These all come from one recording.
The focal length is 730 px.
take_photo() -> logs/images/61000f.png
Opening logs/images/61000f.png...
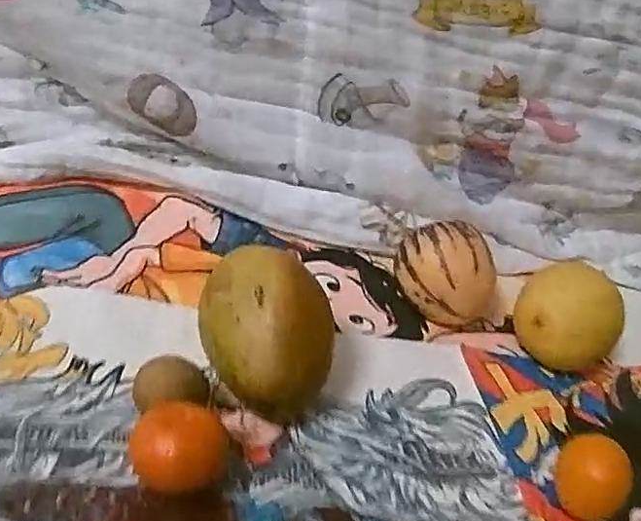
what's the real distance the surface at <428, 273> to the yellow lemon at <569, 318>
About 74 mm, straight-line.
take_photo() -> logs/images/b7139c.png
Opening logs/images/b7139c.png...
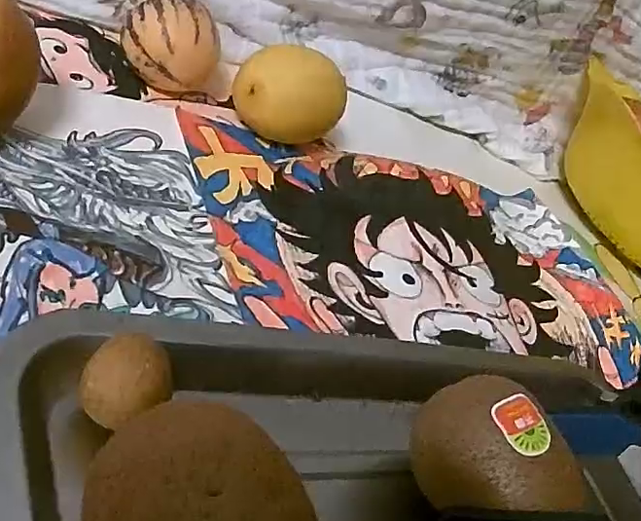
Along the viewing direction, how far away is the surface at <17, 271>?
About 218 mm.
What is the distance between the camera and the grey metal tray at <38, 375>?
Roughly 190 mm.
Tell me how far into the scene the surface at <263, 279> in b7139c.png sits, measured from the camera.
The depth is 294 mm.
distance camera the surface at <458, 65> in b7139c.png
The depth is 537 mm.
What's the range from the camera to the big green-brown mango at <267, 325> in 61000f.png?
The depth is 265 mm.
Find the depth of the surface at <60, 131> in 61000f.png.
It's about 361 mm away.
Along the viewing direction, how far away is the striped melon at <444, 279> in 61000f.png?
Depth: 352 mm.
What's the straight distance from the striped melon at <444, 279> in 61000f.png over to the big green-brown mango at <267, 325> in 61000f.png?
~120 mm
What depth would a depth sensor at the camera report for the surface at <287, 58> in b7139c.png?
Close to 369 mm.
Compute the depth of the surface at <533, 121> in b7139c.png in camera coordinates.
Its depth is about 606 mm.
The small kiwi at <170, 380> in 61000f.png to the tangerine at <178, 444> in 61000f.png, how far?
~33 mm
